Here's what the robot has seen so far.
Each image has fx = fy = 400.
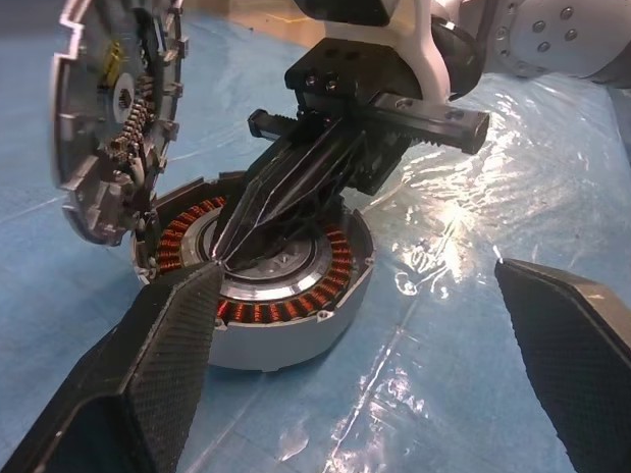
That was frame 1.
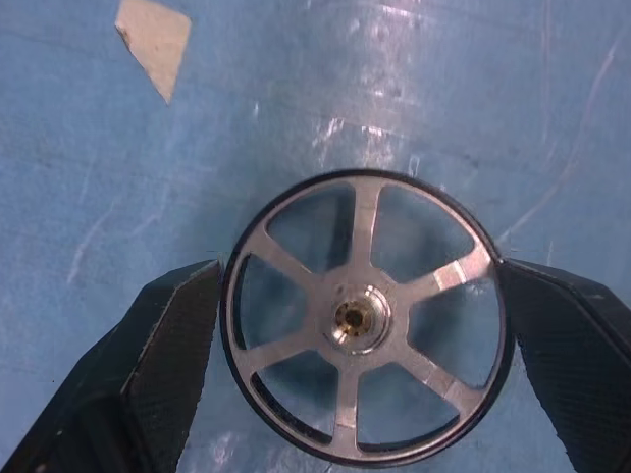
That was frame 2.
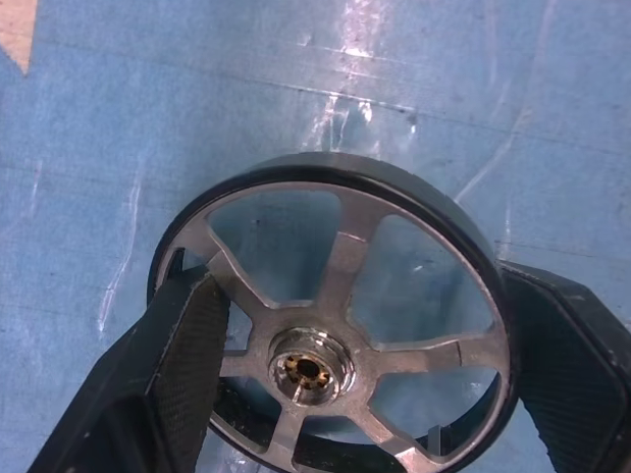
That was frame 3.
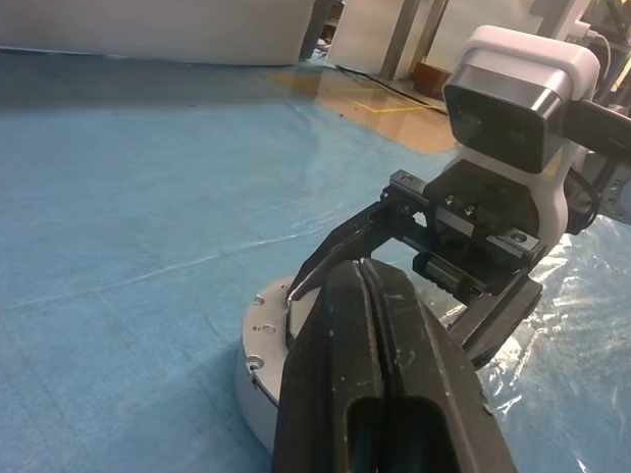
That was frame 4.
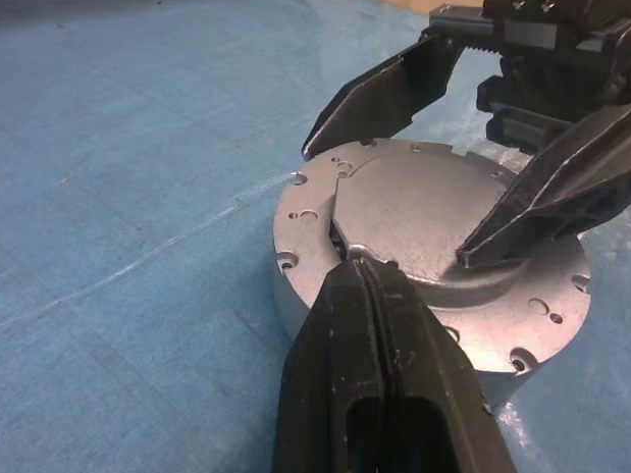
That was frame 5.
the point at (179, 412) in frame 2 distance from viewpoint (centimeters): 7.5
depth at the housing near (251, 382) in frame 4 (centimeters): 14.3
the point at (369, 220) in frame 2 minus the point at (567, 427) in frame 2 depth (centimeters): 3.3
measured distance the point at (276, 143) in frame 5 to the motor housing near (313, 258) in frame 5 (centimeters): 12.1
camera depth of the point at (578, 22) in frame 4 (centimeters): 77.1
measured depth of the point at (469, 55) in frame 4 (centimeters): 14.5
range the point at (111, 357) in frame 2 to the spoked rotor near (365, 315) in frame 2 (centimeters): 5.8
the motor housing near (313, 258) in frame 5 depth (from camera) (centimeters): 10.8
